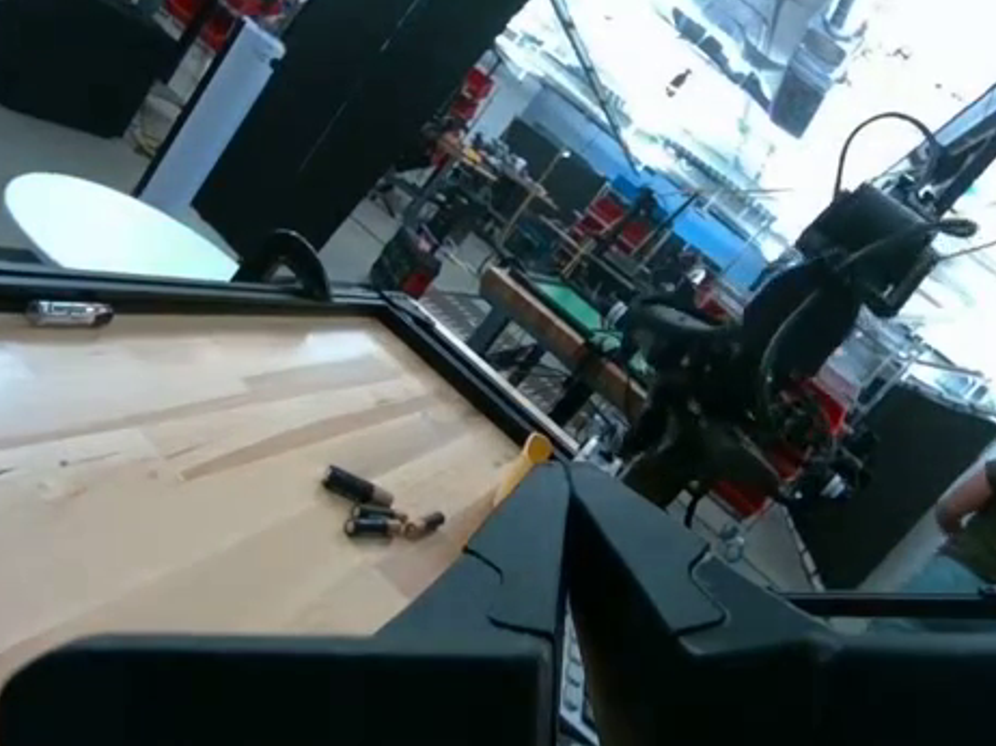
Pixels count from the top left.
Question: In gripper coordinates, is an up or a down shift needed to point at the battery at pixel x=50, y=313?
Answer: Down

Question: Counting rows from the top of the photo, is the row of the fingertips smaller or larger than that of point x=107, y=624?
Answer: Smaller

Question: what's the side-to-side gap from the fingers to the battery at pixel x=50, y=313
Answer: Left by 272 mm

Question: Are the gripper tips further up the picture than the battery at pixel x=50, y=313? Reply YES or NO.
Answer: NO

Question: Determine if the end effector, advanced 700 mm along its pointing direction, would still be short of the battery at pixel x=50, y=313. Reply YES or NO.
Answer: NO

